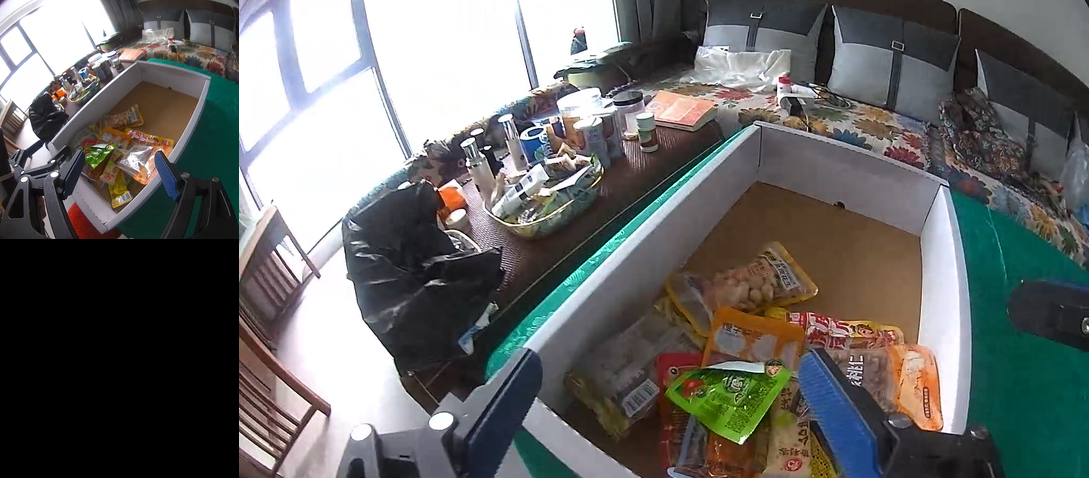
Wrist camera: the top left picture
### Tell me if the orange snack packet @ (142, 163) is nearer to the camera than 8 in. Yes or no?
no

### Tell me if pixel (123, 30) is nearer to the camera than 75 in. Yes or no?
yes

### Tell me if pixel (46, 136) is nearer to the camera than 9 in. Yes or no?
no

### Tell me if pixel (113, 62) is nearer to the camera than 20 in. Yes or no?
no

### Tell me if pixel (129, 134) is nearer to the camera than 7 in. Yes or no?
no

